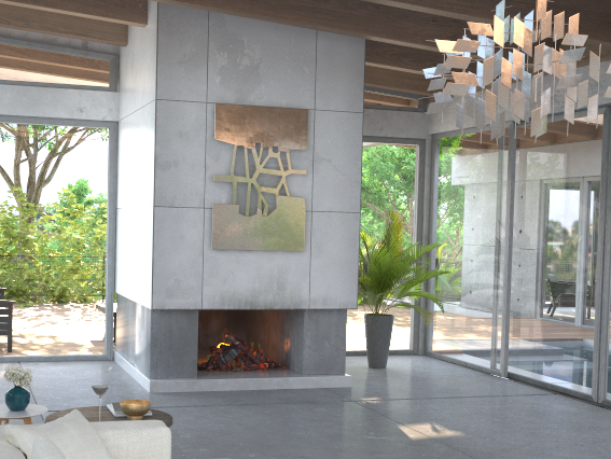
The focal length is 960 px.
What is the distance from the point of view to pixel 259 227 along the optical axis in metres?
8.97

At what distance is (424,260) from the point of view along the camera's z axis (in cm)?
1195

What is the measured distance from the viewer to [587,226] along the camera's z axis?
9.16 metres

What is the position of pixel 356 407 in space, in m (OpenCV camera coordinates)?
(0.44, 1.55, 8.29)

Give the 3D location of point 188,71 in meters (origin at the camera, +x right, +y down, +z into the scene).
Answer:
(-1.08, -1.44, 8.76)

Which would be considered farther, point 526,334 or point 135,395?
point 526,334

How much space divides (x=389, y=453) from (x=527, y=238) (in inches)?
162

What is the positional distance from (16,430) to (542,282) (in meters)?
6.63

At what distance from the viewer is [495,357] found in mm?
10443

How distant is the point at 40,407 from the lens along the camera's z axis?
16.9 feet

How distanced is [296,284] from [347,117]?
5.54 feet

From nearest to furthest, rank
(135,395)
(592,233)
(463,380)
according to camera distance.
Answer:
(135,395), (592,233), (463,380)

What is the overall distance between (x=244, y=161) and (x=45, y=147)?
2.73 meters

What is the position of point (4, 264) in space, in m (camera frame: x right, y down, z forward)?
(-3.28, 0.38, 10.26)

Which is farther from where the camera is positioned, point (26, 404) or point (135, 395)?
point (135, 395)

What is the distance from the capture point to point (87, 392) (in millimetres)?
8571

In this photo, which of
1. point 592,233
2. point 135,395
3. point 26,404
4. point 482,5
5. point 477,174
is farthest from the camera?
point 477,174

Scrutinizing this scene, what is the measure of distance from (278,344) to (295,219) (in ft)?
5.30

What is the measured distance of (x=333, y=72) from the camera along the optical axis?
30.3 feet

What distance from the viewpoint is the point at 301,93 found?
9143 mm

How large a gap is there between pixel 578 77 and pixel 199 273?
5794 mm

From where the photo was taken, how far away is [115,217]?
1068 cm

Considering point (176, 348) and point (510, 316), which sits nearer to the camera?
point (176, 348)
